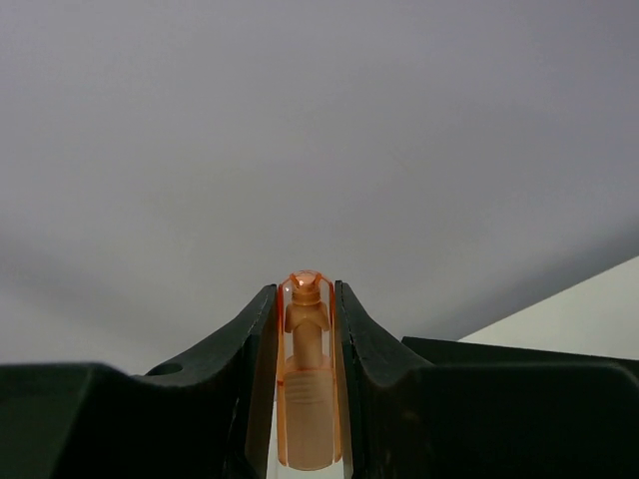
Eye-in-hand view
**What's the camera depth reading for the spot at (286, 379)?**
Around 5.6 inches

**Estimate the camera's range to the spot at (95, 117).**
Around 11.0 inches

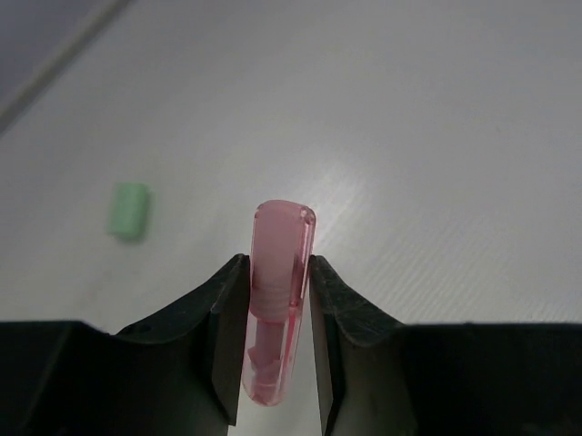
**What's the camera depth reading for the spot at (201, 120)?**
Around 11.4 inches

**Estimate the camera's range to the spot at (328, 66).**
Around 11.4 inches

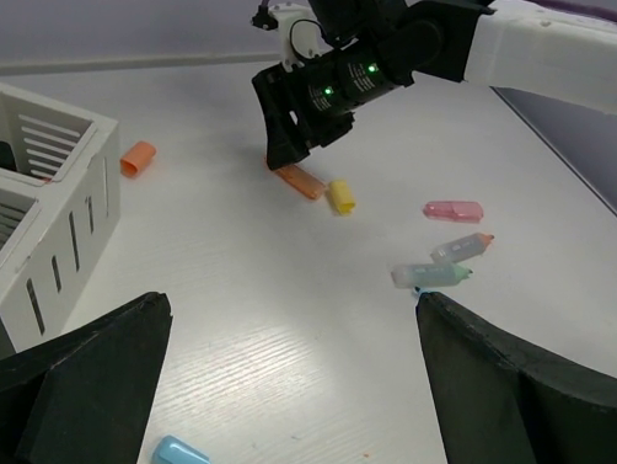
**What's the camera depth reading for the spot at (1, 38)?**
Around 23.1 inches

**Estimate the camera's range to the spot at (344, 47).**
Around 17.9 inches

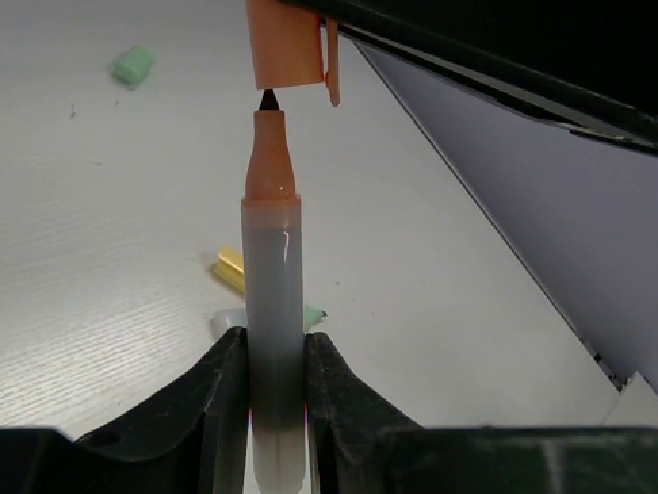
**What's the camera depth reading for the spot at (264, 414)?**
Around 4.7 inches

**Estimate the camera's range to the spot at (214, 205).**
Around 18.1 inches

